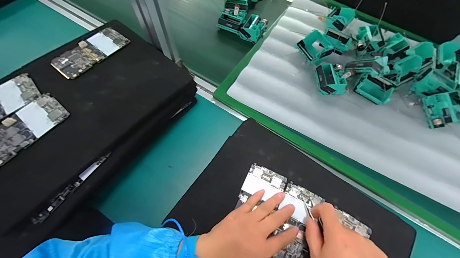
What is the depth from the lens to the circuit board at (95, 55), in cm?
36.3
